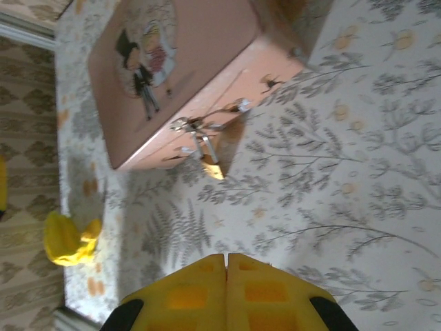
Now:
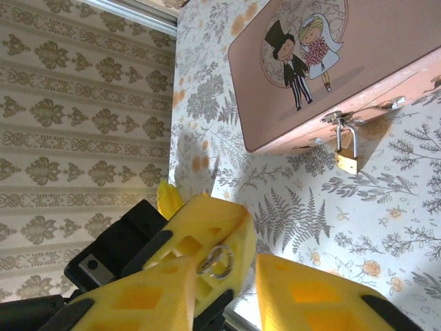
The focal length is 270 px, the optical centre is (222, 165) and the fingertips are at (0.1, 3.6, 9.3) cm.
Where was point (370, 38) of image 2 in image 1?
[196, 42]
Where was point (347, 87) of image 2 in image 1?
[184, 92]
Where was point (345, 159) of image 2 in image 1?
[209, 166]
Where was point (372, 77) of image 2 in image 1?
[201, 81]
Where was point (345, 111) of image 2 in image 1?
[191, 117]
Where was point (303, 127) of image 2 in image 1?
[155, 137]
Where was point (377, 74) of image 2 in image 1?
[205, 77]
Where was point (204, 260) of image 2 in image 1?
out of view
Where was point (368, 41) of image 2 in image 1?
[195, 44]
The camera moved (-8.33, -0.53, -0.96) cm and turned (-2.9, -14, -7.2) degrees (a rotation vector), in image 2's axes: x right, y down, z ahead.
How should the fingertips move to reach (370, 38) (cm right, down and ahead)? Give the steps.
Same point in image 1: (196, 42)
Lens distortion: small
Without the rotation = (196, 42) rotated by (2.9, 14, 7.2) degrees = (280, 25)
Parallax in x = 280 - 370 = -90 px
Pixels from centre = 280 - 222 = 58 px
Depth = (focal length × move right - pixels from centre × move ahead) / parallax = (270 × (-8.33) - 58 × (-0.96)) / (-90) = (-2249.1 - (-55.68)) / (-90) = -2193.42 / (-90) = 24.4 cm
Right of the camera ≈ 13.6 cm
Down from the camera ≈ -11.5 cm
Offset = (right, down, depth) - fingertips = (13.6, -11.5, 24.4) - (0.1, 3.6, 9.3) = (13.5, -15.1, 15.1) cm
Between the fingers? no
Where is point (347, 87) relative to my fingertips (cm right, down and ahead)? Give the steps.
Same point in image 1: (184, 92)
Lens distortion: small
Without the rotation = (184, 92) rotated by (2.9, 14, 7.2) degrees = (261, 77)
Parallax in x = 261 - 347 = -86 px
Pixels from centre = 261 - 222 = 39 px
Depth = (focal length × move right - pixels from centre × move ahead) / parallax = (270 × (-8.33) - 39 × (-0.96)) / (-86) = (-2249.1 - (-37.44)) / (-86) = -2211.66 / (-86) = 25.7 cm
Right of the camera = (x - centre x) × depth / focal length = (347 - 222) × 25.7 / 270 = 11.9 cm
Down from the camera = (y - centre y) × depth / focal length = (87 - 165) × 25.7 / 270 = -7.4 cm
Offset = (right, down, depth) - fingertips = (11.9, -7.4, 25.7) - (0.1, 3.6, 9.3) = (11.8, -11.0, 16.4) cm
Between the fingers? no
